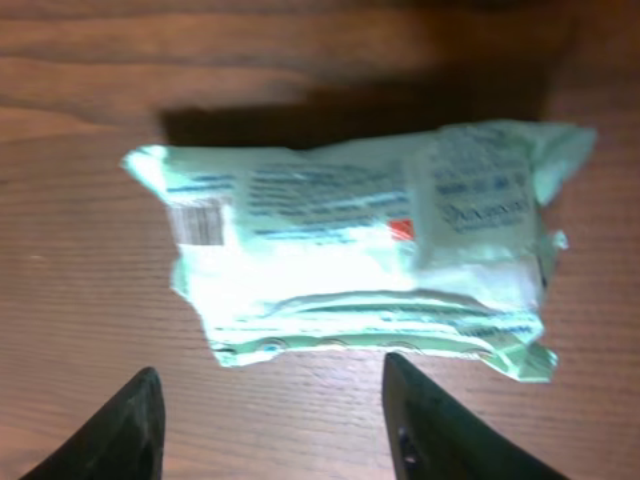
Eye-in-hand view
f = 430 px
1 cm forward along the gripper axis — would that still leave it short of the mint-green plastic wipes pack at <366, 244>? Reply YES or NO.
YES
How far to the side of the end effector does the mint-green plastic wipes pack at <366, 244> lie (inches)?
1.0 to the right
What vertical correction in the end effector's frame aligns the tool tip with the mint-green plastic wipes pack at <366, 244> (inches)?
1.0 up
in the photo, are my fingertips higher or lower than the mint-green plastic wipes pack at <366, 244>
lower
